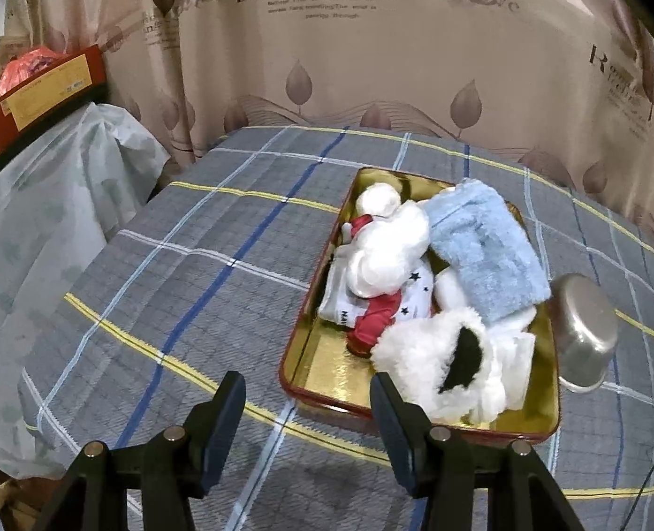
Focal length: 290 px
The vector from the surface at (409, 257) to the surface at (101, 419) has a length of 266 millimeters.
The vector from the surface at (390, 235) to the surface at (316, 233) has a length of 107 millimeters.
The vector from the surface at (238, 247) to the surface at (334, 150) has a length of 231 millimeters.
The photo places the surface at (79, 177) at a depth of 480 millimeters.
